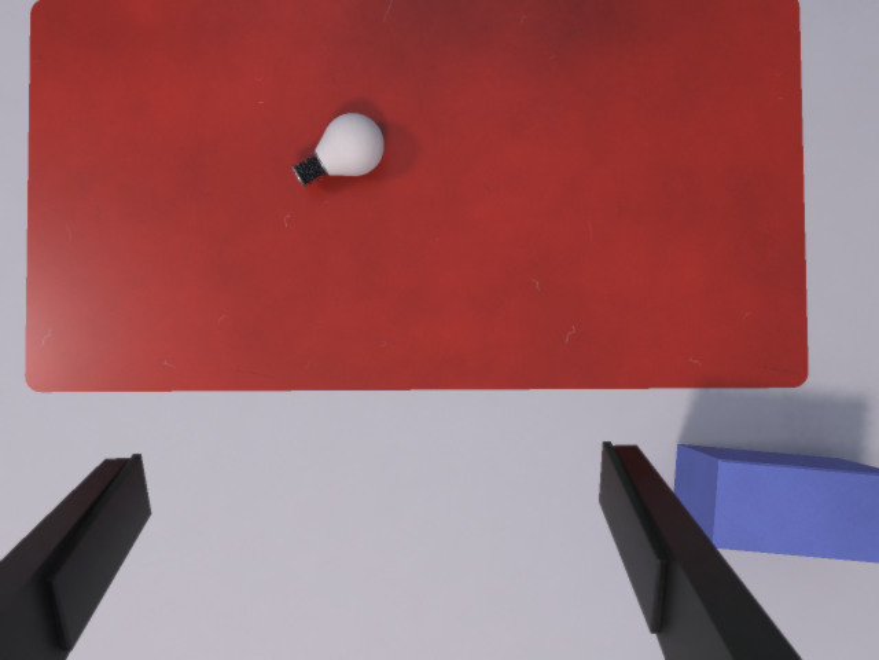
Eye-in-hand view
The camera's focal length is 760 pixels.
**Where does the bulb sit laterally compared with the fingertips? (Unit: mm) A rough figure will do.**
left 28

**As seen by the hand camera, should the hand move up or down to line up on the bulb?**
up

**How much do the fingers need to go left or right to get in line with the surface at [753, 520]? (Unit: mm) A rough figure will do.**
right 148

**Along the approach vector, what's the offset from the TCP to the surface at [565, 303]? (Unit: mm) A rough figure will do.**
247

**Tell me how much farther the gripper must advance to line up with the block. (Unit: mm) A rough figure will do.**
156

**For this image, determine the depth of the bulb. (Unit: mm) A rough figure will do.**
360

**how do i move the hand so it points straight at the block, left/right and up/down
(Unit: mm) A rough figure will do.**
right 160 / down 109

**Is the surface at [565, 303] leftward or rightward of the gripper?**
right

